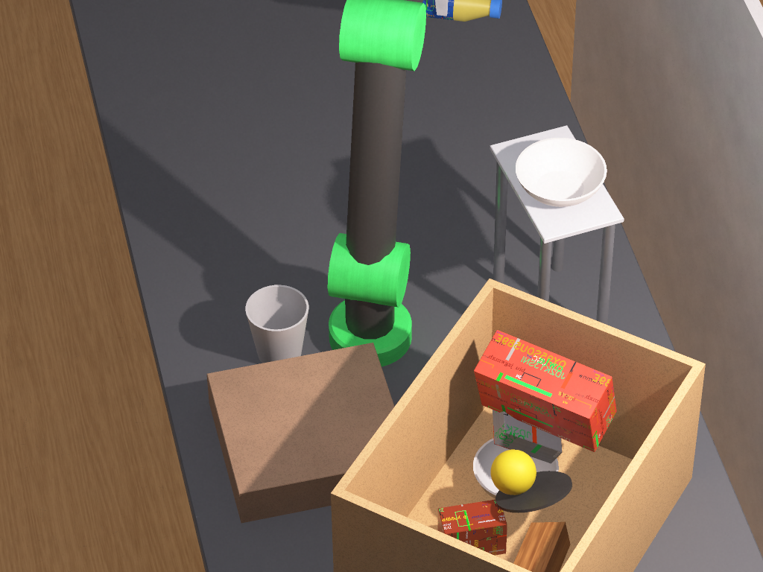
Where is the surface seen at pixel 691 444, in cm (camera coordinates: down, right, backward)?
(20.0, 39.0, -334.9)

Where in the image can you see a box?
(475, 525)

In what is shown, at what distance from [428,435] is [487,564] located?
0.314 m

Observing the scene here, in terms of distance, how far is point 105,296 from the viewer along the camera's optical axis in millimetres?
4705

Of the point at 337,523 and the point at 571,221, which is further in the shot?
the point at 571,221

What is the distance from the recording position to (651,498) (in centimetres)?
326.5

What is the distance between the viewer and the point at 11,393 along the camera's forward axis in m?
4.549

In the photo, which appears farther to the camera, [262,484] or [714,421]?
[714,421]

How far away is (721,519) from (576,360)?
0.899ft

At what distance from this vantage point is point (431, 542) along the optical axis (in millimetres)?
3088

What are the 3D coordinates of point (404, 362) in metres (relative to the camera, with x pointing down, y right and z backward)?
(0.102, 0.032, -3.564)

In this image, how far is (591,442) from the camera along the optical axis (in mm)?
3304

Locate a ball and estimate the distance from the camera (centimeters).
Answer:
(513, 472), 327.5 centimeters

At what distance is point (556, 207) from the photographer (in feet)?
11.184

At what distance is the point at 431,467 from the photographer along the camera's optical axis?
339.4 centimetres

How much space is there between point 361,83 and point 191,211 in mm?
522

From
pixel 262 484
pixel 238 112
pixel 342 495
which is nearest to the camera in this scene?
pixel 342 495

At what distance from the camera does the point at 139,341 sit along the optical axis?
15.190ft

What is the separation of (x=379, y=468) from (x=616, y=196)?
1362mm
